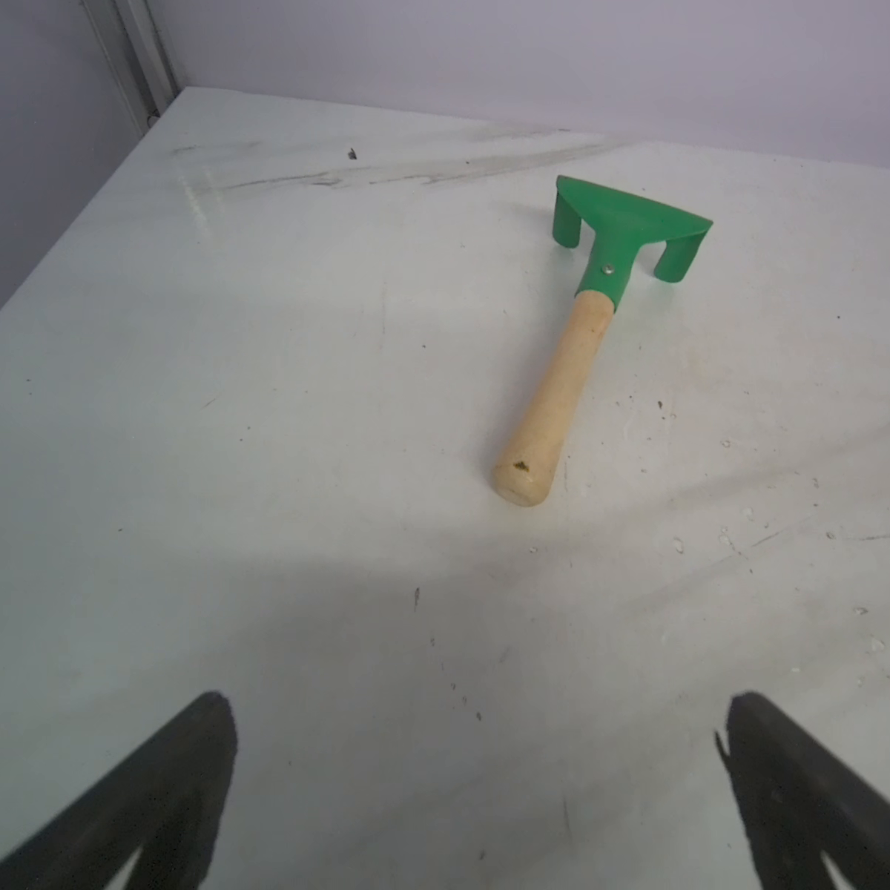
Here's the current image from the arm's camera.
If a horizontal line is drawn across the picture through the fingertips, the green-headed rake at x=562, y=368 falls above it.
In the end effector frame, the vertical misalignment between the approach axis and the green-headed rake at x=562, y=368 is 2.3 centimeters up.
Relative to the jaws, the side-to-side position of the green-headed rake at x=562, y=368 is 2.9 centimeters right.
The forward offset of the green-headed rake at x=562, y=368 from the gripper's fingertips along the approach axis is 12.1 centimeters.
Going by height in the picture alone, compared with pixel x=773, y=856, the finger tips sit higher.
